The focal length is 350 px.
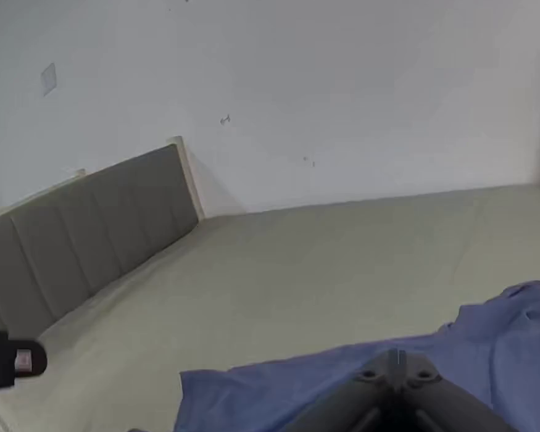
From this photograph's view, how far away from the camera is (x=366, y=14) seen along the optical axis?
1.03m

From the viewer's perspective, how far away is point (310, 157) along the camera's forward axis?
131.8cm

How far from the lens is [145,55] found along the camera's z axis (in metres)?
1.54

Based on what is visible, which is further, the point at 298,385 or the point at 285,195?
the point at 285,195

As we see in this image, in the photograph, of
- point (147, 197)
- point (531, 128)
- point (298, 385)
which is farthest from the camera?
point (147, 197)

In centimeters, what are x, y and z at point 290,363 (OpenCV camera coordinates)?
(2.2, 23.5, 54.0)

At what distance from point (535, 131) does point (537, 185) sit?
185 mm

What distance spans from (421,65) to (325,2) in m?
0.41

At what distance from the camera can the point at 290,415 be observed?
0.44 meters

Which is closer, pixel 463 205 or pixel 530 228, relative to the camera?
pixel 530 228

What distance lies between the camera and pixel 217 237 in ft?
4.30

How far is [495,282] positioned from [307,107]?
929 mm

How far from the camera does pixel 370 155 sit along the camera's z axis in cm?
119.9

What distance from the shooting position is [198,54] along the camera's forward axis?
1.40m

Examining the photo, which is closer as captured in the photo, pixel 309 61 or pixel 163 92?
pixel 309 61

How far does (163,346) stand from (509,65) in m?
1.23

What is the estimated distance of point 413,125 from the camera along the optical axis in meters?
1.09

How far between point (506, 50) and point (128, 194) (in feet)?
4.64

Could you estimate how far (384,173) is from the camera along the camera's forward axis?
1.20m

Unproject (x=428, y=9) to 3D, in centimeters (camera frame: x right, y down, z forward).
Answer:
(46.3, -67.7, 92.0)

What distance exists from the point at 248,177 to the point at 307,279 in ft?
2.54

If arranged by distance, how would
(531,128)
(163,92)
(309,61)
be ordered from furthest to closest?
(163,92), (309,61), (531,128)

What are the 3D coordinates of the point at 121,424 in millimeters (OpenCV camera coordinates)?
(-277, 335, 511)
